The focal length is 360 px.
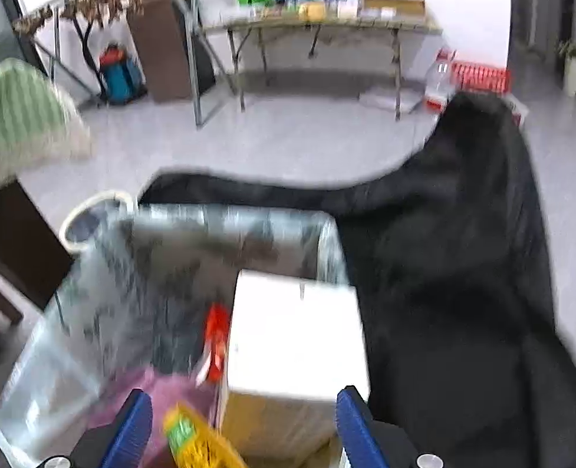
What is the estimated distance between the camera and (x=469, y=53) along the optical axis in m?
1.653

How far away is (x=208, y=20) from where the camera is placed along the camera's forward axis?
1.947m

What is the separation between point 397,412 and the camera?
26.7cm

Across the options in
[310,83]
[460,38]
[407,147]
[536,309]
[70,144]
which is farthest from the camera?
[310,83]

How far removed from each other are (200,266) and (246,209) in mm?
123

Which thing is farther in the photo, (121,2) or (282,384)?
(121,2)

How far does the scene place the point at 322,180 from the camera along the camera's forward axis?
1.319 meters

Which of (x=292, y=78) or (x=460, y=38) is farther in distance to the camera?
(x=292, y=78)

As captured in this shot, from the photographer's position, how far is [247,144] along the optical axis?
1.576 m

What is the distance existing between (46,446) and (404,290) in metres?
0.335

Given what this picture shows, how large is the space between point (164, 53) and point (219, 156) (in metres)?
0.950

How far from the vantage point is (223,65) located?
215.7 centimetres

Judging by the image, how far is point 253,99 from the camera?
77.66 inches

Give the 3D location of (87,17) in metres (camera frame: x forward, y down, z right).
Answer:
(1.490, -1.233, -1.000)

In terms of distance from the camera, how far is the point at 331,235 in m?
0.303

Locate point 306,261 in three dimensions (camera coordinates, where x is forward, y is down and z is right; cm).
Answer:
(32.5, 2.4, 1.7)

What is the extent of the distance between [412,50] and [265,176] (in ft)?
3.973

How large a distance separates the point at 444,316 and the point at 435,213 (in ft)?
0.331

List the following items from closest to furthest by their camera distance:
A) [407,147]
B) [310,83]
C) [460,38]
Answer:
[407,147] → [460,38] → [310,83]

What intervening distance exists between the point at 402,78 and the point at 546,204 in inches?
43.35

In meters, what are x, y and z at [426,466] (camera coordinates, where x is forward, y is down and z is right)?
(0.064, 0.049, 0.033)

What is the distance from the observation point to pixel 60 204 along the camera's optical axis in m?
1.458

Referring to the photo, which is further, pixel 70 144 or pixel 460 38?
pixel 460 38
